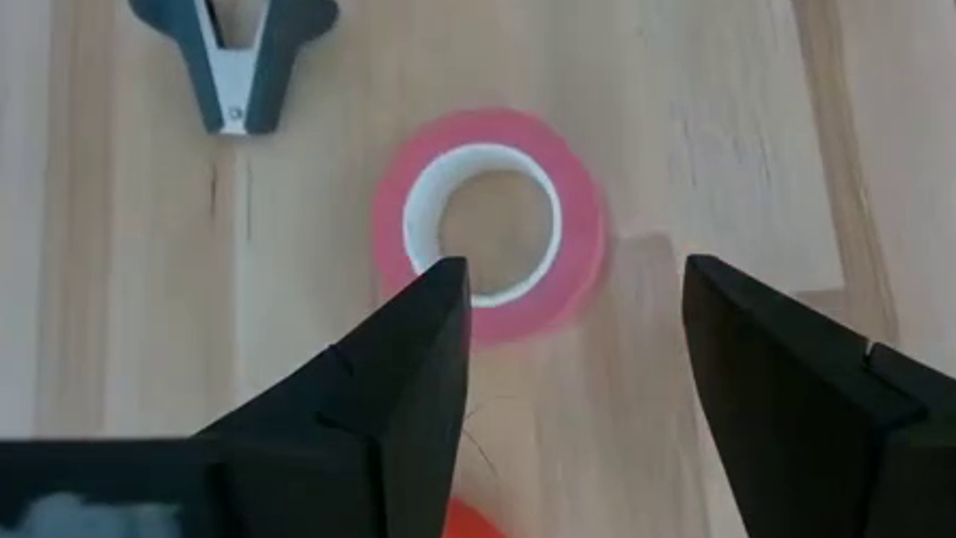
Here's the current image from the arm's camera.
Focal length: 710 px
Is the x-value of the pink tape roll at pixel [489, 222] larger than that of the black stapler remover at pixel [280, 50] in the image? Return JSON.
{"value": "yes"}
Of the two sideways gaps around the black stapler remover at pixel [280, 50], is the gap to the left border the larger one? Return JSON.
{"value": "no"}
